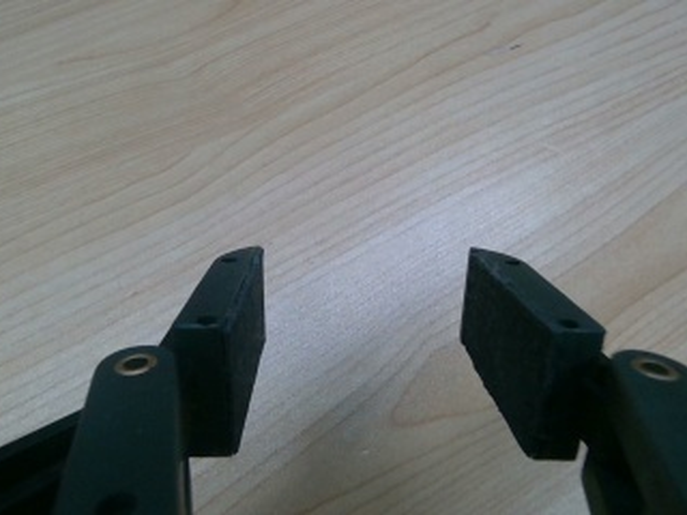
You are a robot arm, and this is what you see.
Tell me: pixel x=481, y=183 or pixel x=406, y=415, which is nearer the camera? pixel x=406, y=415
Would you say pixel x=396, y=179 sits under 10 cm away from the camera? no
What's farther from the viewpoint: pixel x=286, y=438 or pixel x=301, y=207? pixel x=301, y=207
